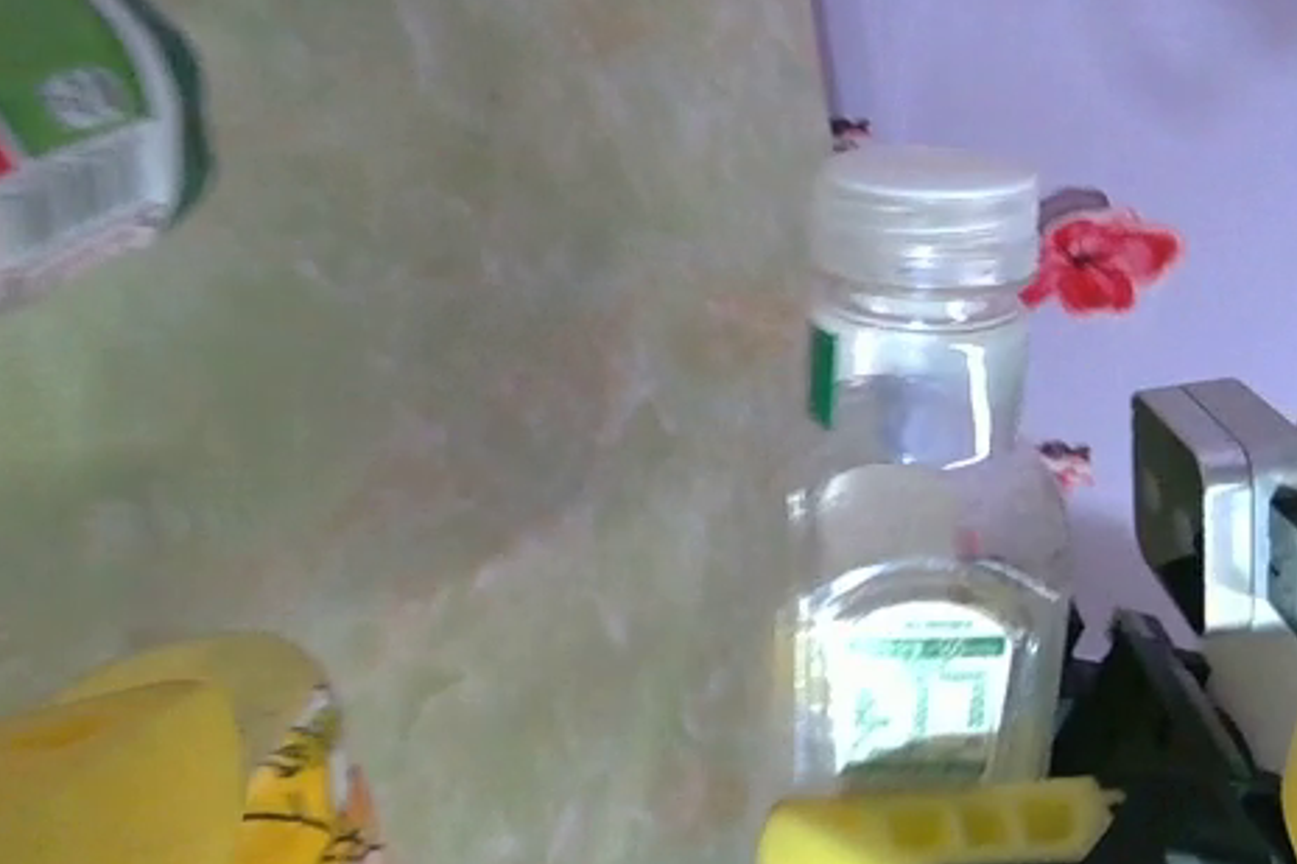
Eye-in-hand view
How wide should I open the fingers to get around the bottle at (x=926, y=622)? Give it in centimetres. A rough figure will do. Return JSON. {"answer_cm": 5}
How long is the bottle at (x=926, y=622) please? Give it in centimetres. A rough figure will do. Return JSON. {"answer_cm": 12}
